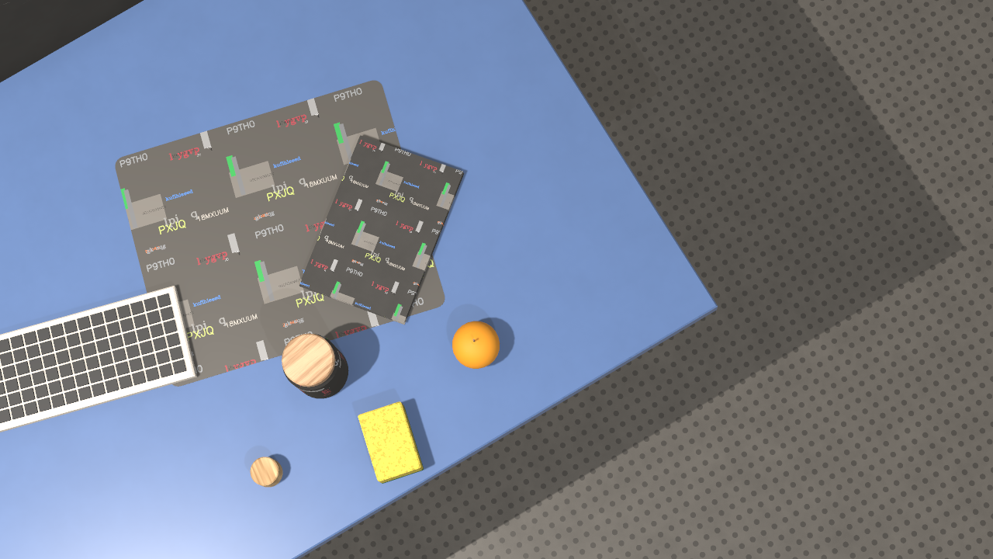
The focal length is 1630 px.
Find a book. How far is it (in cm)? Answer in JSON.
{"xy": [382, 229], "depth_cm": 223.6}
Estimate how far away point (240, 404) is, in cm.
220.9
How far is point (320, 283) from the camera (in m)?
2.23
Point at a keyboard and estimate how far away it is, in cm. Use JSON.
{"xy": [93, 358], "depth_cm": 221.8}
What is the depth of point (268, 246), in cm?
225.2
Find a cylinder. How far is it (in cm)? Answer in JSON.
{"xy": [266, 472], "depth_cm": 215.6}
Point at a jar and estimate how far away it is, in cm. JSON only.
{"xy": [315, 366], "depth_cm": 210.1}
